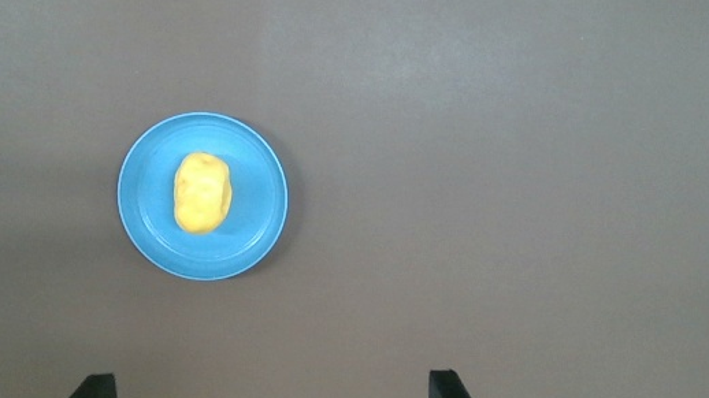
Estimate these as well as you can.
the potato span across: 6.4 centimeters
the potato len: 9.2 centimeters
